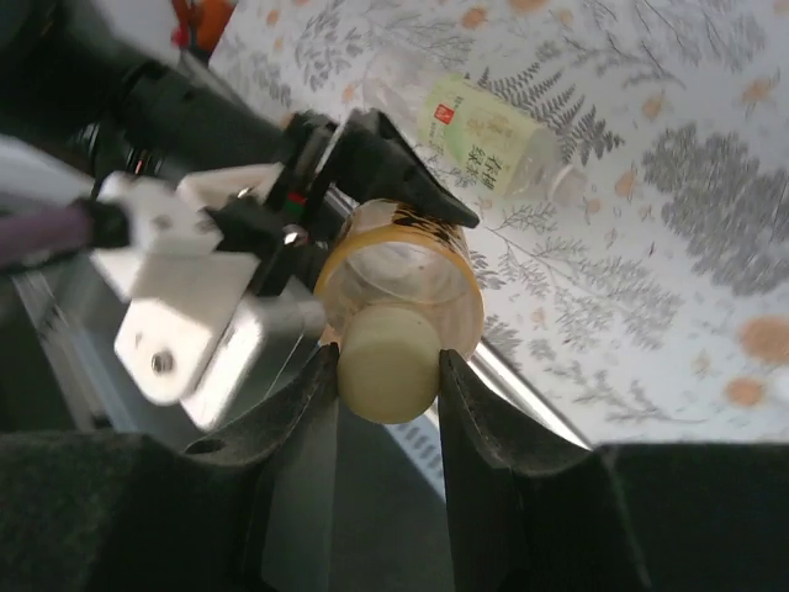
the plain white cap how wide
A rough figure will do.
=> Looks like 1 in.
What's the range from the camera to the plain white cap? A rough figure will do.
=> Around 5 in.
What distance is the pale green label from the camera at? A rough figure will do.
=> I'd estimate 14 in.
